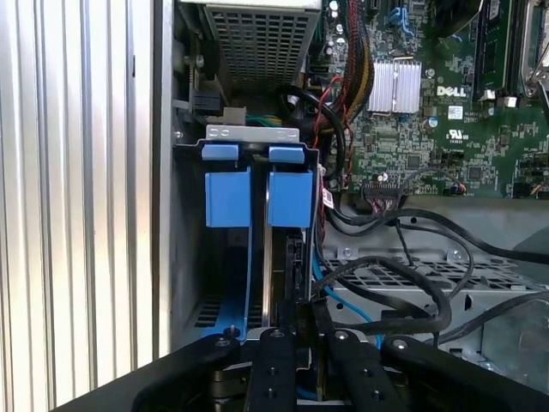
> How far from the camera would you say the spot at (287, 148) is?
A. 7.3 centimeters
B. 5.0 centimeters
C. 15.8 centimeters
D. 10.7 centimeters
C
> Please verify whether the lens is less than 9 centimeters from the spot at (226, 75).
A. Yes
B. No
B
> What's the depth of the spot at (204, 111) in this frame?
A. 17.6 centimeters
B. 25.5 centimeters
A
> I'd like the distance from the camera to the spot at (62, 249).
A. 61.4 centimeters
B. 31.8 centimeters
B
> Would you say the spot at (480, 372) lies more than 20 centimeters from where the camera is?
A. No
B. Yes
A
